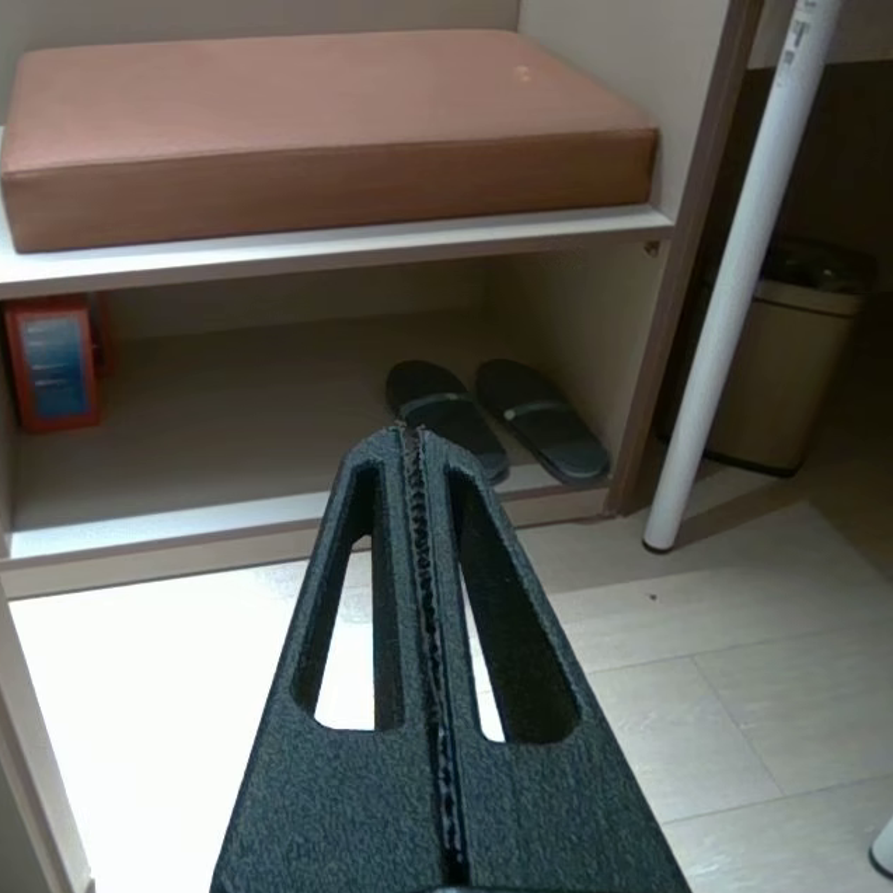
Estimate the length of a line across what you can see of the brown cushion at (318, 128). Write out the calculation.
True size ≈ 69.1 cm
Endpoints: (1, 153), (632, 104)
Size in pixels = √((632 − 1)² + (153 − 104)²) = 633 px
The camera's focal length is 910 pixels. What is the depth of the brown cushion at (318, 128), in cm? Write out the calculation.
Distance = focal length × true size / size in pixels = 910 × 69.1 / 633 = 99.3 cm
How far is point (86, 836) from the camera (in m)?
0.907
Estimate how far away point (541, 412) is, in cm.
129.4
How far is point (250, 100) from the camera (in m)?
1.027
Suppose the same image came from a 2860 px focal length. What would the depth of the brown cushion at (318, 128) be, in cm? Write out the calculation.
Distance = focal length × true size / size in pixels = 2860 × 69.1 / 633 = 312.2 cm
